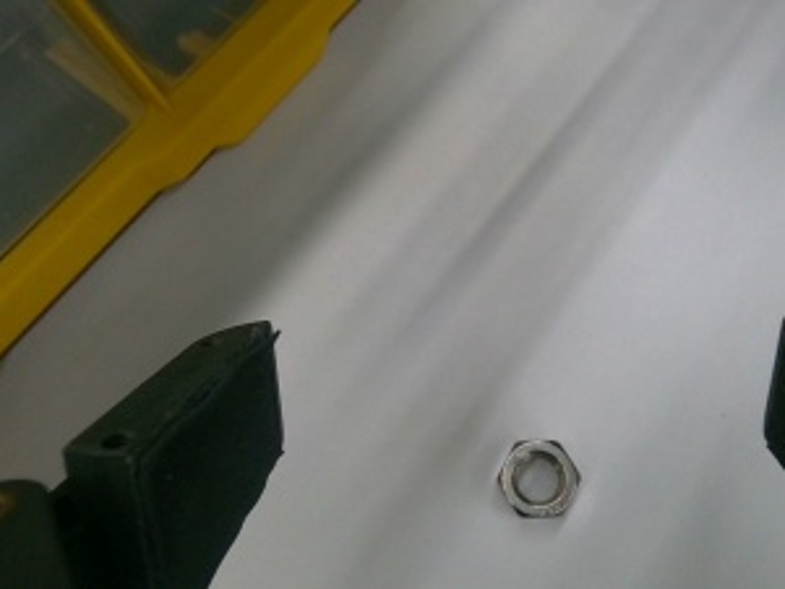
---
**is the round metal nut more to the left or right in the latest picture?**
Right.

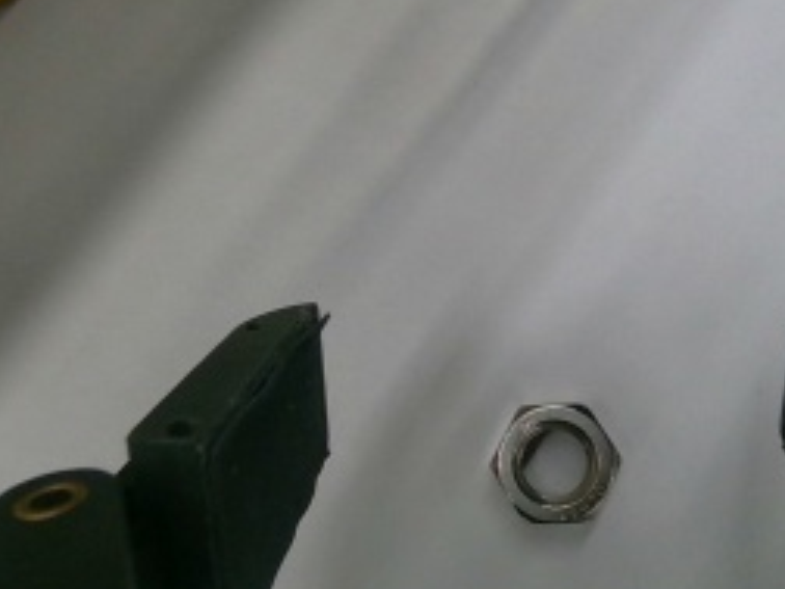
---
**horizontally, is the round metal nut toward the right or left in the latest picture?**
Right.

